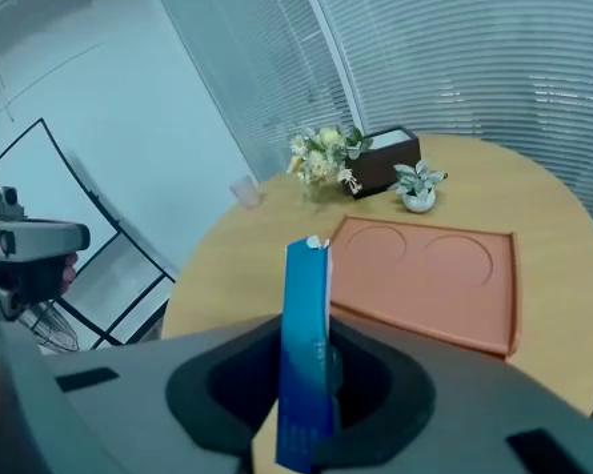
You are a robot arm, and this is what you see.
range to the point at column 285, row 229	50.0 cm
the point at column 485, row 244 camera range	18.0 cm
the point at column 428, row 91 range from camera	48.8 cm
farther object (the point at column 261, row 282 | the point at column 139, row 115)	The point at column 139, row 115
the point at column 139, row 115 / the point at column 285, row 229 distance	154.9 cm
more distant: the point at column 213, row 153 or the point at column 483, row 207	The point at column 213, row 153
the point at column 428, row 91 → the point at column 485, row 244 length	62.2 cm
